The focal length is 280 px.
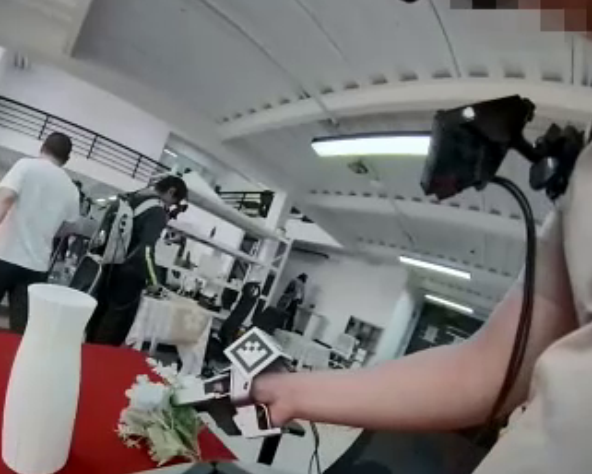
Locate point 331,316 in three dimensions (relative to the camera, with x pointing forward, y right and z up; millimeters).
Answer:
(6034, 804, -1674)

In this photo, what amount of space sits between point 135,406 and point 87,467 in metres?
0.120

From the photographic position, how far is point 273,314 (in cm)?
325.3

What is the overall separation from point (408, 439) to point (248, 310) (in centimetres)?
221.0

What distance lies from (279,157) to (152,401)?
401.7 cm

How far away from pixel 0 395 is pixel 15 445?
0.206m

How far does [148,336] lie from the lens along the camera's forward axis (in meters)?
1.716

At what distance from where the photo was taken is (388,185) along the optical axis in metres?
3.875

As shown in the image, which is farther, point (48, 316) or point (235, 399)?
point (235, 399)

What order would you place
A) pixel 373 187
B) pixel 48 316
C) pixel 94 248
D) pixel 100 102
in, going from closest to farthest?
pixel 48 316 → pixel 94 248 → pixel 373 187 → pixel 100 102

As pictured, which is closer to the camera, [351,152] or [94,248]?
[94,248]

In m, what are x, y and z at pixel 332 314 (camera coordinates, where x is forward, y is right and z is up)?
(6.025, 0.839, -1.629)

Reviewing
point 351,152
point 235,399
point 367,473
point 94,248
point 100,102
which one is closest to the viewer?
point 235,399

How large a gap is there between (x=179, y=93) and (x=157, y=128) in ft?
19.551

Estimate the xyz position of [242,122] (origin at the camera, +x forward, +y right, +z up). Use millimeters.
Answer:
(3341, -572, 1366)

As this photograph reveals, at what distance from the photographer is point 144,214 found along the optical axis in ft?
5.791

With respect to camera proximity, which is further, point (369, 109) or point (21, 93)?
point (21, 93)

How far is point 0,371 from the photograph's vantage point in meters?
0.303

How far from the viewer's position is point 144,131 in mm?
7782

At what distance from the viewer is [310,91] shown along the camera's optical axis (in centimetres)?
260.9

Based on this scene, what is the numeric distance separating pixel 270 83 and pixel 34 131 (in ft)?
23.445

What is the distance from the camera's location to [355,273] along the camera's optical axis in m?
6.115

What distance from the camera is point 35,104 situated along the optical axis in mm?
5407
